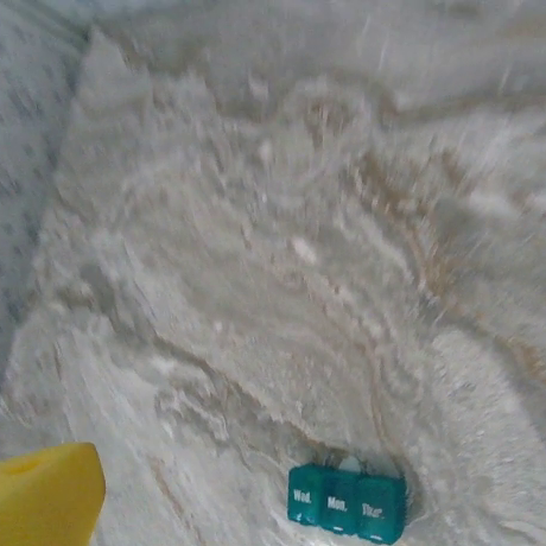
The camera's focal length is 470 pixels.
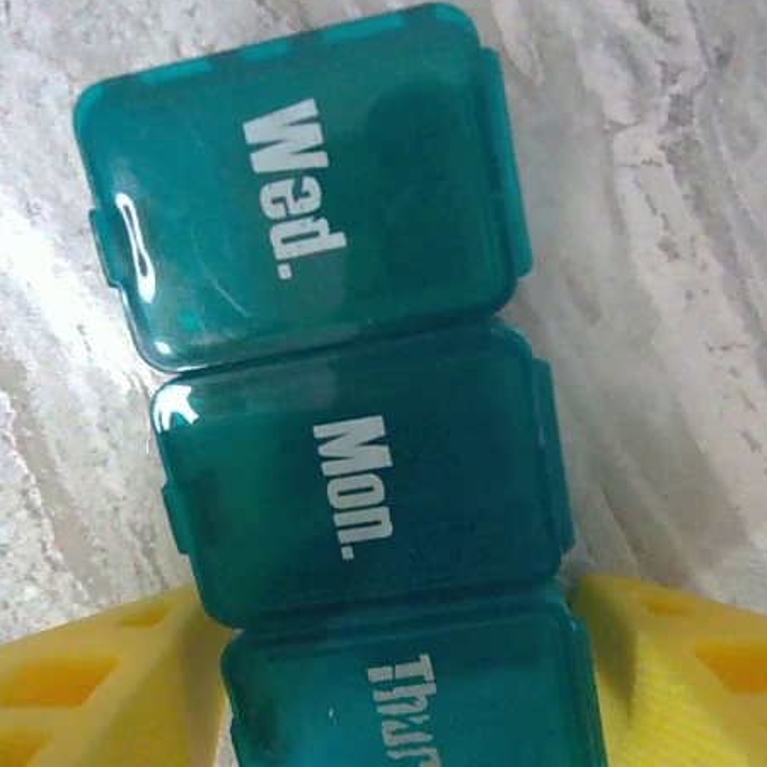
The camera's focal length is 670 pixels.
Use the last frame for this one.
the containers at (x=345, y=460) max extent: 4.5 centimeters
